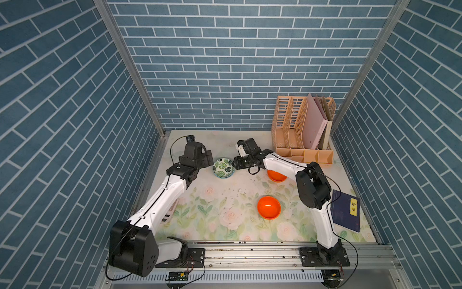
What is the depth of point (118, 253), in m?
0.409
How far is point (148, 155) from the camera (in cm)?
110.1
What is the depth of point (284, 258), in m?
0.766
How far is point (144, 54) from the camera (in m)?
0.875
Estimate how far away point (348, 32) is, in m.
0.803
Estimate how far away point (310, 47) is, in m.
0.846
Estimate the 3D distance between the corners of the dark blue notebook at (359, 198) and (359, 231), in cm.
16.8
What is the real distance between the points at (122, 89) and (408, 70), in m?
1.246
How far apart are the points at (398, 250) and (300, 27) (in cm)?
104.6
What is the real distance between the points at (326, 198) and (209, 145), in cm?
77.1
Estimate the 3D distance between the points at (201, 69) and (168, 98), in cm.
28.9
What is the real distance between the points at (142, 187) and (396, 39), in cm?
143.0
